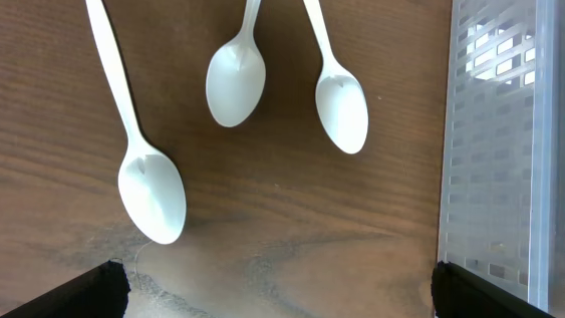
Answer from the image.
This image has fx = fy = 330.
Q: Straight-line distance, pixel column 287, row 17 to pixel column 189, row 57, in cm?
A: 7.6
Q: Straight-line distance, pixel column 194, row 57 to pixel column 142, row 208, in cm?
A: 10.4
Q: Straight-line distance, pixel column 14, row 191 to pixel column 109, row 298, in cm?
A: 15.3
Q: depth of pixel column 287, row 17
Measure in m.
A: 0.235
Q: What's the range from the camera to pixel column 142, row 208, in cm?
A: 19.7
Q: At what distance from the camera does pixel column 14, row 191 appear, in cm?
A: 18.8
